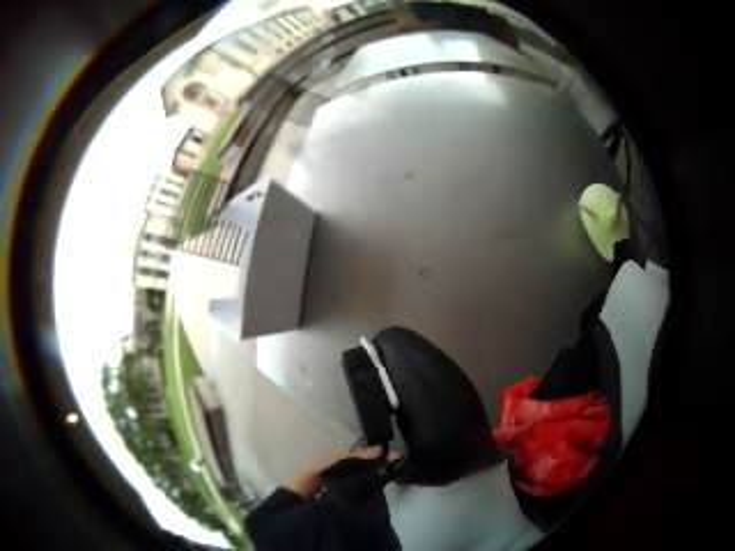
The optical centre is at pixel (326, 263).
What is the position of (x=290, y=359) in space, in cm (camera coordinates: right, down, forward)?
(-8.7, 23.2, 39.3)

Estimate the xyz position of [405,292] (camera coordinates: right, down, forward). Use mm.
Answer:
(130, 48, 278)

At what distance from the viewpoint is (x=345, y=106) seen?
0.491 metres

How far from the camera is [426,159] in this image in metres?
0.293

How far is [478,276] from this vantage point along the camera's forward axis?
0.211 meters

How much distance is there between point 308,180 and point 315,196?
8.0 centimetres

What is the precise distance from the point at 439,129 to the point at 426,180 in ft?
0.462

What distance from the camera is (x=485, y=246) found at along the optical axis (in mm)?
211

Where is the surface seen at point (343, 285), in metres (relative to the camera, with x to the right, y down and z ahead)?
(0.033, 0.044, 0.354)

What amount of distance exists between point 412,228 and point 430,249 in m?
0.050

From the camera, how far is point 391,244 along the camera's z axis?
1.019 ft

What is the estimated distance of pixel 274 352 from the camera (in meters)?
0.431

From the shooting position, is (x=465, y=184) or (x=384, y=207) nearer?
(x=465, y=184)

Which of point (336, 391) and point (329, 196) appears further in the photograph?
point (329, 196)

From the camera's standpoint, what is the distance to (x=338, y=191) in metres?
0.416

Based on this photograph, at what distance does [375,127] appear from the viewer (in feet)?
1.276

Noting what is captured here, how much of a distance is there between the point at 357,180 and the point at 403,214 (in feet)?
0.494

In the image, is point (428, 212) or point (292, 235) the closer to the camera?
point (428, 212)

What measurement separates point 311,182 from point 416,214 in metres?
0.324

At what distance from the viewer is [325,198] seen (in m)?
0.440

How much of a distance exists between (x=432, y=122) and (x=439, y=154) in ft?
0.346
